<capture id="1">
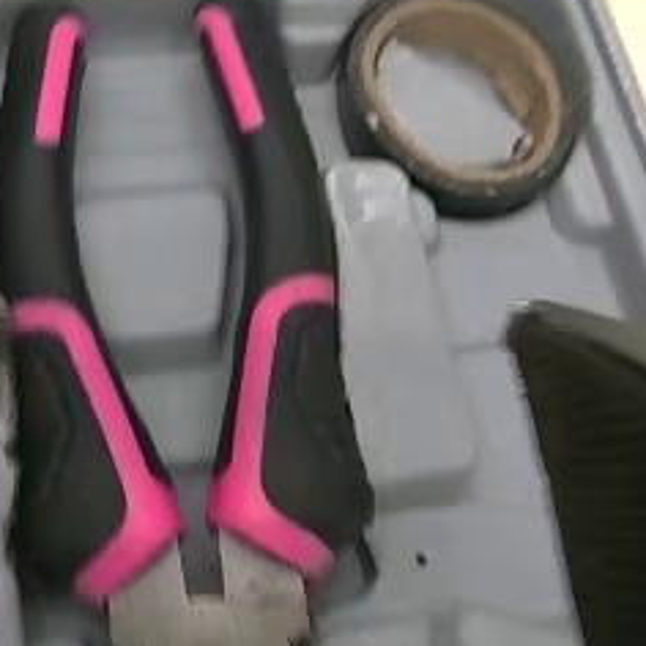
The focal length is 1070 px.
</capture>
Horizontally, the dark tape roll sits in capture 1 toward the right.
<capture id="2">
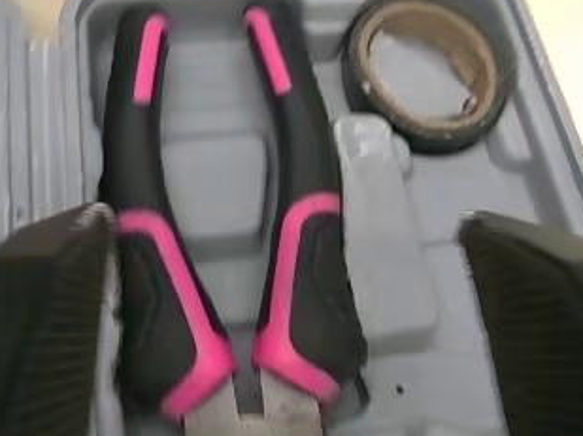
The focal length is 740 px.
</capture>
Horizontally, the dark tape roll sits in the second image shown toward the right.
